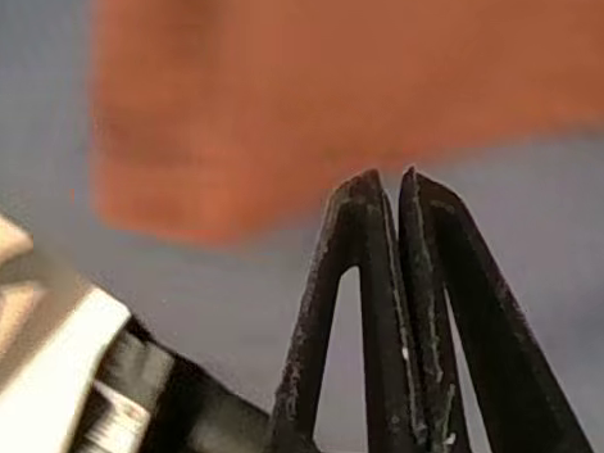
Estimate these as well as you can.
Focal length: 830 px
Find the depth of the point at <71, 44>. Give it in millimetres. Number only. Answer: 242
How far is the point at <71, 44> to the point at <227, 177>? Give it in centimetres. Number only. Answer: 6.0
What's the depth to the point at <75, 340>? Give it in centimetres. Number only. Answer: 75.4
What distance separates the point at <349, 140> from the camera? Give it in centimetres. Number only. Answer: 22.9
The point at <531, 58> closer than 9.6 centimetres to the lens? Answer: No.
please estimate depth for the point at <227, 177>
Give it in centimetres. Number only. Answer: 24.1
